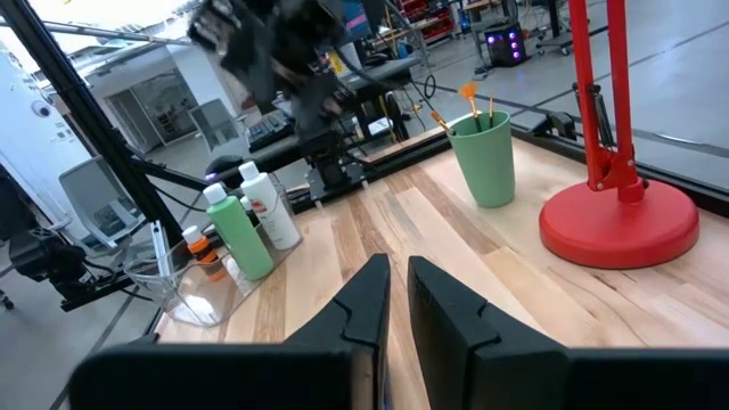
In this picture, how far from the camera is point x=66, y=320? approx. 2.82 metres
Where along the depth axis is point x=382, y=92, counting from the camera? approx. 1.26 metres
Please report the distance between the lens and point x=306, y=148. approx. 0.75 metres
What's the camera's distance to point x=500, y=246? approx. 0.47 metres
Nearer to camera: point x=24, y=124, or point x=710, y=126? point x=710, y=126
Depth estimate for point x=62, y=379, please. approx. 2.14 metres
Give an estimate of the distance between point x=382, y=92 and point x=62, y=379. approx. 2.46 metres
If you measured straight from point x=306, y=148 to point x=66, y=320 with a ruler, what would you get? approx. 3.17 metres
